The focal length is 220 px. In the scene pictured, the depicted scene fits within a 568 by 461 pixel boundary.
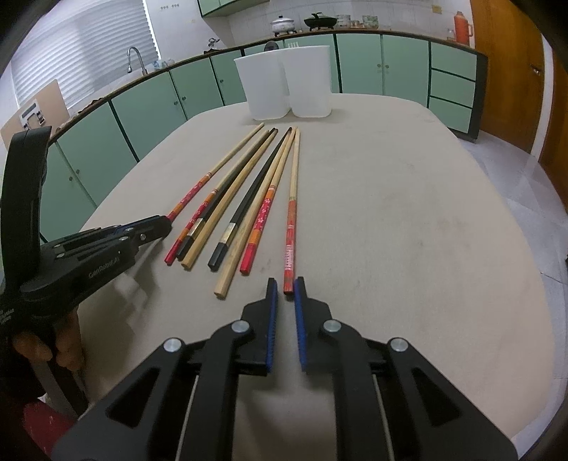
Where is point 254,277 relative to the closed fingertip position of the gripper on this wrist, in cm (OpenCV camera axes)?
(-2.1, -0.7, 1.0)

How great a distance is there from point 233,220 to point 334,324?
122 millimetres

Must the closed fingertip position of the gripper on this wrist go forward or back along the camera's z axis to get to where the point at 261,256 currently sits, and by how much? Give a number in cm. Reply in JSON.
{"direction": "forward", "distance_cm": 2.0}

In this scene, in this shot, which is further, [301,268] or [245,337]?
[301,268]

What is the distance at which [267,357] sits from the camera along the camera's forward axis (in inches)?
2.57

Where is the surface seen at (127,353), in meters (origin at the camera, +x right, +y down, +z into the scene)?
(-0.113, 0.087, 0.107)

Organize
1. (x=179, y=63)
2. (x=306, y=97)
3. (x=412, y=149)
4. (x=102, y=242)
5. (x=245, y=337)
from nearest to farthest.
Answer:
(x=245, y=337), (x=102, y=242), (x=412, y=149), (x=306, y=97), (x=179, y=63)

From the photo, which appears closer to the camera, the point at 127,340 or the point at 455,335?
the point at 455,335

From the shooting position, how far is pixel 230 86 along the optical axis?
5.379 feet

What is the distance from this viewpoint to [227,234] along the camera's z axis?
6.43 inches

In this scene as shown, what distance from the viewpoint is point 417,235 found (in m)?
0.137

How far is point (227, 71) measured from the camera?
5.016 ft

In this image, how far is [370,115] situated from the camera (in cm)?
30.1

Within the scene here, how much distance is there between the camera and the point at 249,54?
5.063 ft

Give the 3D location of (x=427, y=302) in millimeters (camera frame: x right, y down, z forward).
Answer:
(85, 42, 105)

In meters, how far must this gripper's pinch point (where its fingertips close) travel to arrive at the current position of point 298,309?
0.035

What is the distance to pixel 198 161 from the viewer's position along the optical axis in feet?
0.903

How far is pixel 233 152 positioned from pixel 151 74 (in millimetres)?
1474

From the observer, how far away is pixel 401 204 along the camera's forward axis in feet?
0.525

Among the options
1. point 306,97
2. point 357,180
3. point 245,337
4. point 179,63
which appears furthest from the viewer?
point 179,63

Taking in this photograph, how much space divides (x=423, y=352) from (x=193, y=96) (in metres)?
1.865

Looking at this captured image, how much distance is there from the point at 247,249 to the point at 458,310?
5.77 inches

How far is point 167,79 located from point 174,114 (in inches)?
11.13

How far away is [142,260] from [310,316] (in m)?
0.160

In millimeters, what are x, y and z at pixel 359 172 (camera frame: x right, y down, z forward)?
(71, -58, 197)

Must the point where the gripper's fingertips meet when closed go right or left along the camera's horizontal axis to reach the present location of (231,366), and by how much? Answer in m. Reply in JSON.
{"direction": "left", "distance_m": 0.018}

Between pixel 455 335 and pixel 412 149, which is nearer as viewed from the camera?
pixel 455 335
